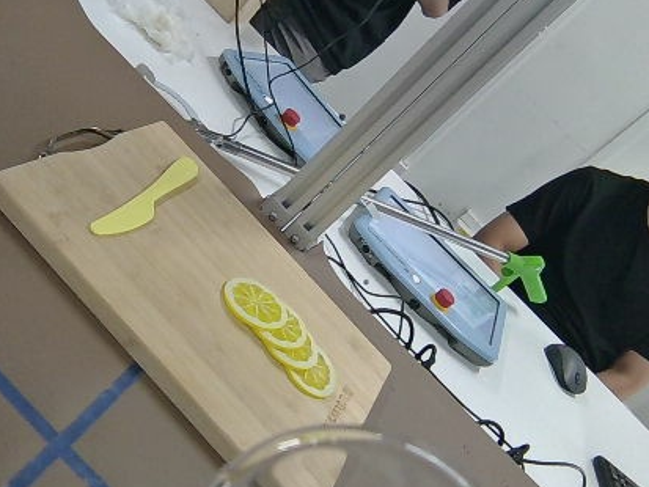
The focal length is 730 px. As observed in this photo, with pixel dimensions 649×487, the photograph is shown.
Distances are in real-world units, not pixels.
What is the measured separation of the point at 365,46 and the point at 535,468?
40.79 inches

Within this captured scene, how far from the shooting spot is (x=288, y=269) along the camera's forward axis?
689 mm

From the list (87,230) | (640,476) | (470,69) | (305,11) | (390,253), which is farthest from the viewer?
(305,11)

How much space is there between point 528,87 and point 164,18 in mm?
1690

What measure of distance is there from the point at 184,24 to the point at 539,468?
0.84 m

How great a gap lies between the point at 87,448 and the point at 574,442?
0.95m

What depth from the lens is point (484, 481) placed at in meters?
0.72

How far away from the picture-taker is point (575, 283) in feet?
5.55

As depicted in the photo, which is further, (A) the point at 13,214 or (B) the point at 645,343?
(B) the point at 645,343

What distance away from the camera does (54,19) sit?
717 millimetres

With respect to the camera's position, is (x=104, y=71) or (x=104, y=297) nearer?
(x=104, y=297)

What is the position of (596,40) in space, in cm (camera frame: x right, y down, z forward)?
(87.1, -65.6, 237.9)

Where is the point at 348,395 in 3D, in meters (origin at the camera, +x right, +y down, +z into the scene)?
(0.020, 0.129, 0.627)

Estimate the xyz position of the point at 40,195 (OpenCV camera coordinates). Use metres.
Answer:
(-0.207, -0.035, 0.516)

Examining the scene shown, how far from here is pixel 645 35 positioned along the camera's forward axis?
233.4cm

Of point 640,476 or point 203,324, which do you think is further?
point 640,476

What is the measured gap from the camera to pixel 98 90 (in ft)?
2.27

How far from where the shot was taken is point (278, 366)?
1.918ft

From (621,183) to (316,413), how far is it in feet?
4.41

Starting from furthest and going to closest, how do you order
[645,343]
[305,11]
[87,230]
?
[645,343] > [305,11] > [87,230]

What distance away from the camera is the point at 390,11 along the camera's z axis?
1658mm

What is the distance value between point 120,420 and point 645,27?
91.30 inches

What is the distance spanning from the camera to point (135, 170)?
61.8 cm
